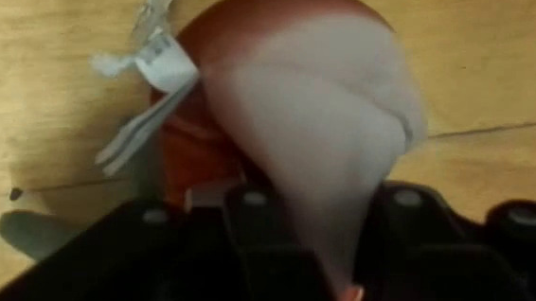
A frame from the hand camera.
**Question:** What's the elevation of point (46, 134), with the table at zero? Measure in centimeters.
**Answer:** 0.0 cm

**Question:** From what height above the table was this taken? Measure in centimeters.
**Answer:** 28.7 cm

